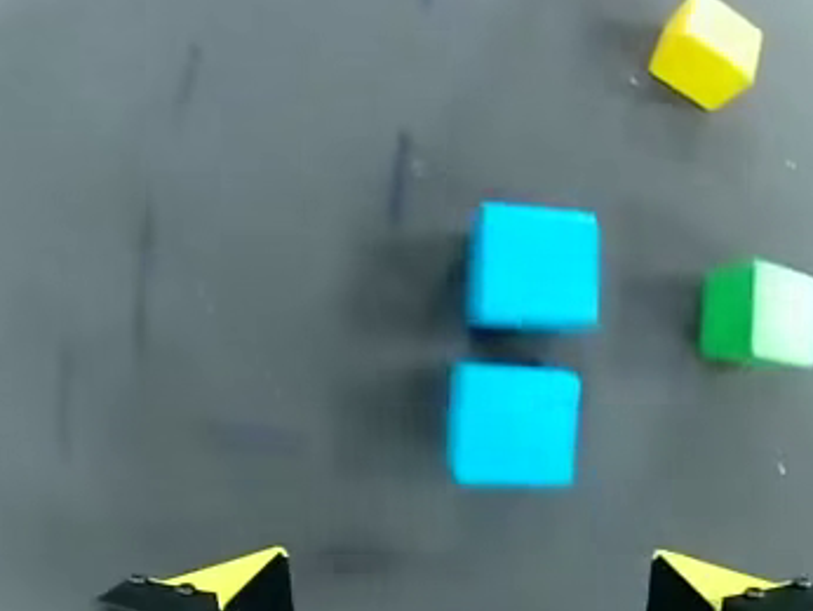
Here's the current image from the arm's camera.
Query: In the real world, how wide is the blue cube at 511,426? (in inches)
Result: 1.3in
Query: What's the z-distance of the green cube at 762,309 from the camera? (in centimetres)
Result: 13.0cm
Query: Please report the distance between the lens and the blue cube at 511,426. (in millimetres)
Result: 124mm
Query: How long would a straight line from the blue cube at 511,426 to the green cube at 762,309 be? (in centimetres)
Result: 8.5cm
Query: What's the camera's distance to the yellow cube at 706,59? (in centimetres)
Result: 13.1cm
